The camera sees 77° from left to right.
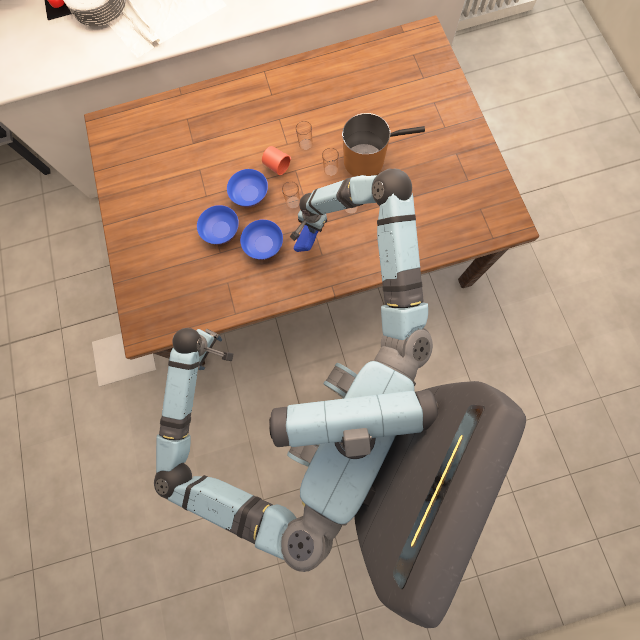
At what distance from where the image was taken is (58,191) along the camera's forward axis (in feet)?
8.771

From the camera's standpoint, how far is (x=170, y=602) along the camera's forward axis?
2065 millimetres

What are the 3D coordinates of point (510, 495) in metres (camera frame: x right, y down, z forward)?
(1.001, 0.922, 2.104)

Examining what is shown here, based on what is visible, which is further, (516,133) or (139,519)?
(516,133)

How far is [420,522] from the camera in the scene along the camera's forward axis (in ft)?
2.195

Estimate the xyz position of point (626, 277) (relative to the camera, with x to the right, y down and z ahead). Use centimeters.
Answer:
(179.6, -24.9, 234.6)

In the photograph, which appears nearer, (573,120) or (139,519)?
(139,519)

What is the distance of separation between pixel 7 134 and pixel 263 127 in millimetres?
1678

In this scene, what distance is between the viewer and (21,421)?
2.324 meters

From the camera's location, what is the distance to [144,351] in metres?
1.611

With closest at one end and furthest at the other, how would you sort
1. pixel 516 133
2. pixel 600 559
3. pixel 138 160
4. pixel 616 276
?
pixel 138 160 → pixel 600 559 → pixel 616 276 → pixel 516 133

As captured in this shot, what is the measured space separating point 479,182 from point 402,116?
1.519ft

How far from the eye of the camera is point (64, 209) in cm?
263.9

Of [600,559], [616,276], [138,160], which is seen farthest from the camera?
[616,276]

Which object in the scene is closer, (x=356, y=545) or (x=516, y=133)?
(x=356, y=545)

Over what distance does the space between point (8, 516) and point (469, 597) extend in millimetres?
2490

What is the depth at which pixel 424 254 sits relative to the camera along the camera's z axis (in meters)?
1.648

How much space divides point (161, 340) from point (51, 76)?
4.437ft

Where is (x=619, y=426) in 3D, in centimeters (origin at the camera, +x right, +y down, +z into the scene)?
(161.3, 57.4, 215.7)

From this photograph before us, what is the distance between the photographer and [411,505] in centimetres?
74.1

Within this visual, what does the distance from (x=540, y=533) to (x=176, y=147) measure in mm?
2606

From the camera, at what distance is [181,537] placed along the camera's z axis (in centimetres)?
213.5

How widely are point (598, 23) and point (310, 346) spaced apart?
2.977m
